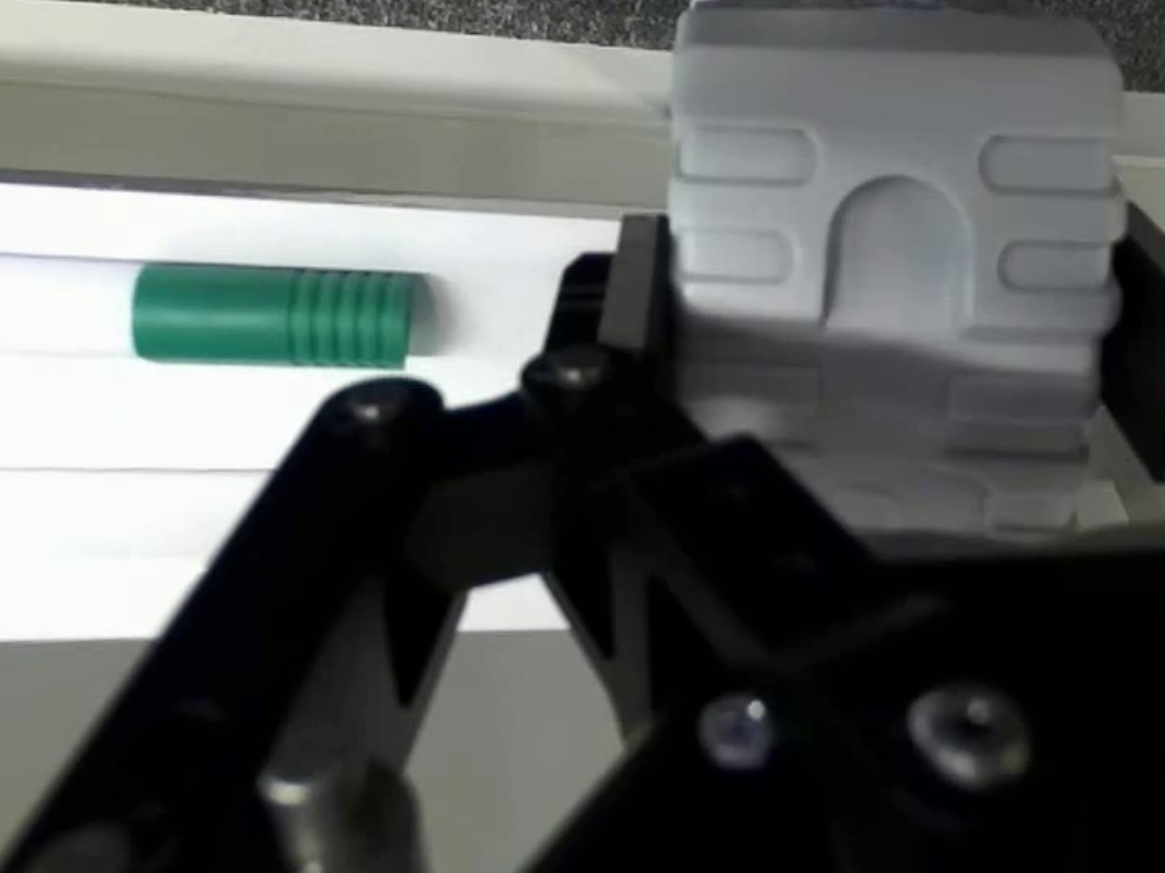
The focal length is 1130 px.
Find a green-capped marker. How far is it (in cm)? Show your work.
Pixel: (219, 314)
Endpoints: (270, 363), (273, 268)
Size in the image = √((273 − 270)² + (363 − 268)²) = 95 px
True size ≈ 1.6 cm
Depth = focal length × true size ÷ size in the image = 1130 × 1.6 ÷ 95 = 19.0 cm
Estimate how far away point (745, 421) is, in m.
0.161
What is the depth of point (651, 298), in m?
0.148
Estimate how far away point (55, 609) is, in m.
0.213
